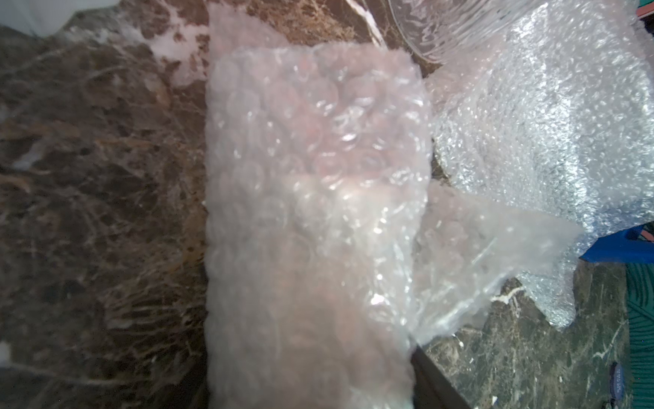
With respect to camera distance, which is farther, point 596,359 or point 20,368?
point 596,359

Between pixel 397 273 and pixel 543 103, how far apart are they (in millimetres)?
282

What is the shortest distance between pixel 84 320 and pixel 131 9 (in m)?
0.10

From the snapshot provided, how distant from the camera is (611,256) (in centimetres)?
30.7

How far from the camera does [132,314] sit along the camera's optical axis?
0.09 meters

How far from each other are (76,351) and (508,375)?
30.4cm

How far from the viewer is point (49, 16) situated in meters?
0.07

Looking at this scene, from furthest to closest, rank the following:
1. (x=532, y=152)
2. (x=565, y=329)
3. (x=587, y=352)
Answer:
1. (x=587, y=352)
2. (x=565, y=329)
3. (x=532, y=152)

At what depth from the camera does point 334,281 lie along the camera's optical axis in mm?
69

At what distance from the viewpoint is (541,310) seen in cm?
27.7

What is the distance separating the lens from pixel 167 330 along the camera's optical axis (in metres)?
0.09

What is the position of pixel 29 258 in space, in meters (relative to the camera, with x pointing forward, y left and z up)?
(0.073, 0.093, -0.016)

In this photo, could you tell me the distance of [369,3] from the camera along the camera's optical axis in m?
0.16

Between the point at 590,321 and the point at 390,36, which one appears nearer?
the point at 390,36

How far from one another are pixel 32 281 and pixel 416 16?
228 mm

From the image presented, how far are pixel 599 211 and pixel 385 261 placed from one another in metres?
0.34

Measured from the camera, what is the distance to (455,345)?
192 mm

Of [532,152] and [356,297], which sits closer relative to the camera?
[356,297]

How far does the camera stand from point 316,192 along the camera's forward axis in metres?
0.07

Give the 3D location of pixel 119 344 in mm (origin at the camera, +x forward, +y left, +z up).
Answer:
(84, 73, -46)

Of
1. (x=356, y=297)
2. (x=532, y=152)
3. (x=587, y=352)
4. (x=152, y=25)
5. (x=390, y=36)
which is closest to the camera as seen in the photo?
(x=356, y=297)

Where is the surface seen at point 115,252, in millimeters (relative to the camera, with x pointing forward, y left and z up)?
(85, 75, -16)

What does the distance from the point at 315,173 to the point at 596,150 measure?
327 mm
